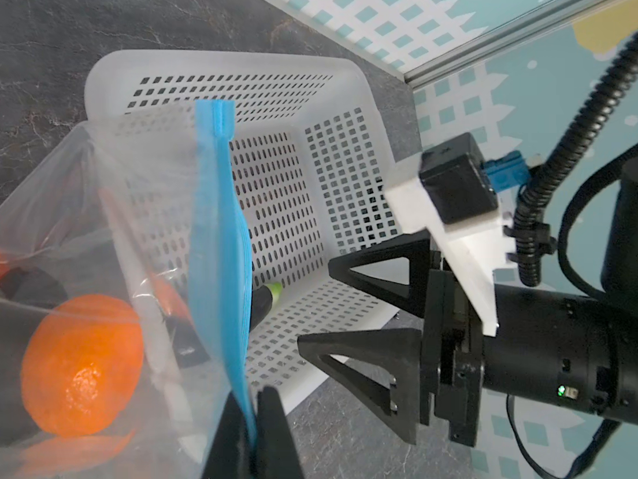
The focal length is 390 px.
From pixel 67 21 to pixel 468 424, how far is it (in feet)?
1.342

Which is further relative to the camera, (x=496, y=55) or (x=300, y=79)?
(x=496, y=55)

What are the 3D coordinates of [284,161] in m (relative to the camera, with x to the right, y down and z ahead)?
(-0.046, -0.095, 0.492)

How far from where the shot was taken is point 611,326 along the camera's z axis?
0.746 feet

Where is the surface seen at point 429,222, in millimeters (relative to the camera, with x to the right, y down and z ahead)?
(54, -10, 212)

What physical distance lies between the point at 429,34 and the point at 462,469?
2.294ft

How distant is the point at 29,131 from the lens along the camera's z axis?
266mm

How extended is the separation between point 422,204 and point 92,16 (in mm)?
334

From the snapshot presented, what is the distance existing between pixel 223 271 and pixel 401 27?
745mm

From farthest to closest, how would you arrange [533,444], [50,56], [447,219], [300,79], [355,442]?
[533,444], [355,442], [300,79], [50,56], [447,219]

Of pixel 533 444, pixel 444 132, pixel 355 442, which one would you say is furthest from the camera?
pixel 444 132

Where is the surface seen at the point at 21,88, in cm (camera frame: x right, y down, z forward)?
(-23.9, -11.3, 26.4)

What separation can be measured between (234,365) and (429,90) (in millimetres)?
886

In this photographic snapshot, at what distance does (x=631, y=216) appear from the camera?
0.656 feet

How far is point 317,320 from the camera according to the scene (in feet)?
1.349

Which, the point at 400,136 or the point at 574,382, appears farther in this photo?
the point at 400,136

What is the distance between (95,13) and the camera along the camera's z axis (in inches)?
12.44

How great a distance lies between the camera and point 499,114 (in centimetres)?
77.9

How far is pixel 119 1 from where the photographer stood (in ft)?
1.097

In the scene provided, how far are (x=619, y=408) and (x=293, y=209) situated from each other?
34.0 centimetres

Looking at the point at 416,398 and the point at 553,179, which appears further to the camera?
the point at 416,398

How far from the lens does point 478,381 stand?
8.45 inches

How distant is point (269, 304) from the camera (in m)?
0.400
